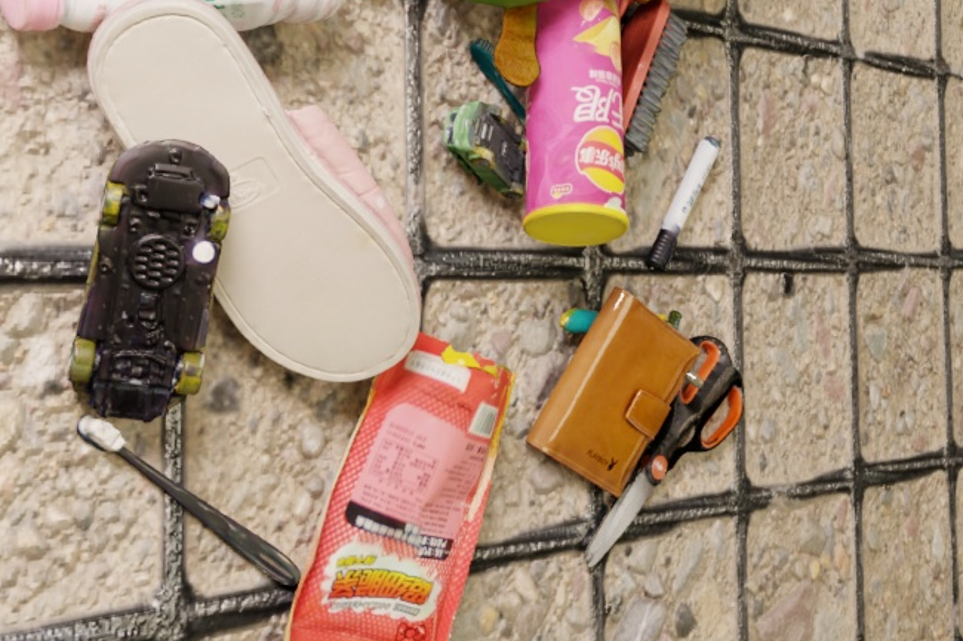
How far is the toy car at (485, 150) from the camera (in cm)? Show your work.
Edge pixels: (450, 113), (524, 195)
Physical span parallel to the image plane ≈ 7.6 cm
Span in the image = √((524 - 450)² + (195 - 113)²) = 110 px
Focal length ≈ 1360 px
Depth = focal length · physical span / span in the image = 1360 · 7.6 / 110 = 94.0 cm
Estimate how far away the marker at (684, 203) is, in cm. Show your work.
Edge pixels: (713, 137), (652, 269)
Physical span parallel to the image plane ≈ 11.9 cm
Span in the image = √((713 - 652)² + (269 - 137)²) = 145 px
Depth = focal length · physical span / span in the image = 1360 · 11.9 / 145 = 111.6 cm
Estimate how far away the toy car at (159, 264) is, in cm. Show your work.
Edge pixels: (177, 140), (127, 419)
Physical span parallel to the image plane ≈ 15.2 cm
Span in the image = √((177 - 127)² + (419 - 140)²) = 283 px
Depth = focal length · physical span / span in the image = 1360 · 15.2 / 283 = 73.0 cm
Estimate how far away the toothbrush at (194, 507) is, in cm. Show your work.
Edge pixels: (81, 418), (298, 584)
Physical span parallel to the image plane ≈ 15.7 cm
Span in the image = √((298 - 81)² + (584 - 418)²) = 273 px
Depth = focal length · physical span / span in the image = 1360 · 15.7 / 273 = 78.2 cm
